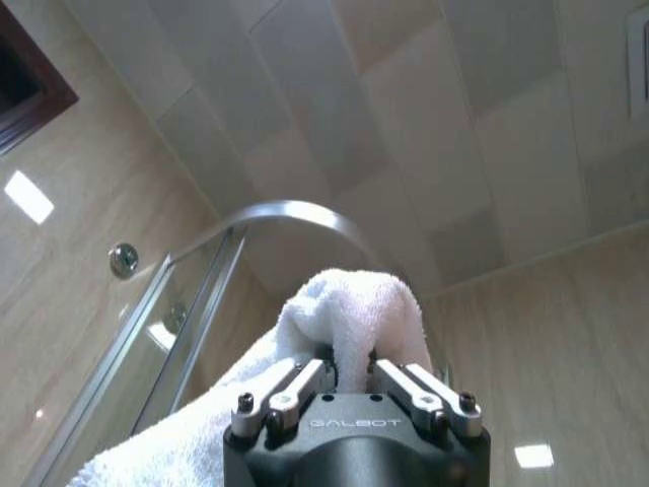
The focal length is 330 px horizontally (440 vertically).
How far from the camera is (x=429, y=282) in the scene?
1527mm

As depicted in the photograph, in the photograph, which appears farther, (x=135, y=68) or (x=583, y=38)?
(x=135, y=68)

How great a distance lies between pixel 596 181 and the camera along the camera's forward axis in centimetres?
115.7

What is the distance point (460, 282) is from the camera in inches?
58.68

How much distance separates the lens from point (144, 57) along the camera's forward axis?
1255 mm

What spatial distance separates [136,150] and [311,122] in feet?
2.612

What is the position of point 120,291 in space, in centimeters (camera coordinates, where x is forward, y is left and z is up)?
(121.9, 78.0, -12.2)

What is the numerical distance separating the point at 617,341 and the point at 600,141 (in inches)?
19.36

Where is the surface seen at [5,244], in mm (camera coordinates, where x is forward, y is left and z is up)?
(1002, 993, 9)

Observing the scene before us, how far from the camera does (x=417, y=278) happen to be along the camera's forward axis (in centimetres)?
152.8

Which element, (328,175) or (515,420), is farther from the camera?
(328,175)

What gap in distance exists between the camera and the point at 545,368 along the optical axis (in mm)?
1121

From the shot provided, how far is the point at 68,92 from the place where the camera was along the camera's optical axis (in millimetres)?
1261

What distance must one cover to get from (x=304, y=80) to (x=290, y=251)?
593 mm

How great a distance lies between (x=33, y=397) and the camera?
3.122ft

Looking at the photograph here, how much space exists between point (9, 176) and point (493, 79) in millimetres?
1582

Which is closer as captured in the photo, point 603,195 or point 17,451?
point 17,451

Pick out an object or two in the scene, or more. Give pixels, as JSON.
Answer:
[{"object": "towel", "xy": [345, 305]}]
